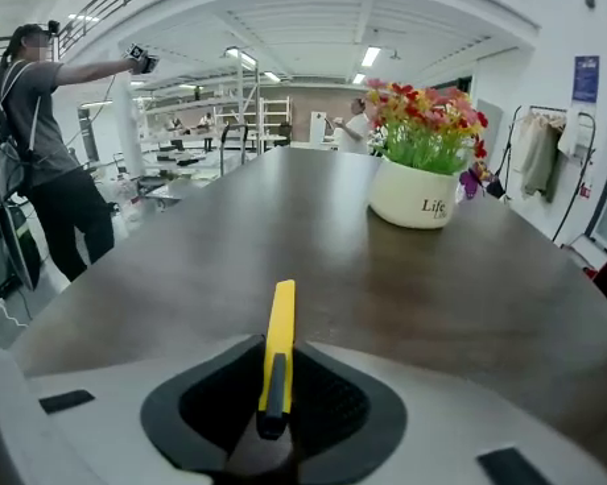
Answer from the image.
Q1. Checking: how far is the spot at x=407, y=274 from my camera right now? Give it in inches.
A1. 7.3 inches

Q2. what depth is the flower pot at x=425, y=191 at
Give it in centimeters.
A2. 24.4 centimeters

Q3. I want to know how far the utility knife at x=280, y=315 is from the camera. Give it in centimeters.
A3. 12.5 centimeters

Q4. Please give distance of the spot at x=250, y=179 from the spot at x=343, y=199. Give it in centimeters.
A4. 19.1 centimeters

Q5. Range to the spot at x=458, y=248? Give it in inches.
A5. 9.2 inches

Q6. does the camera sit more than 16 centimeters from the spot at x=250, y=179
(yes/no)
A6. yes

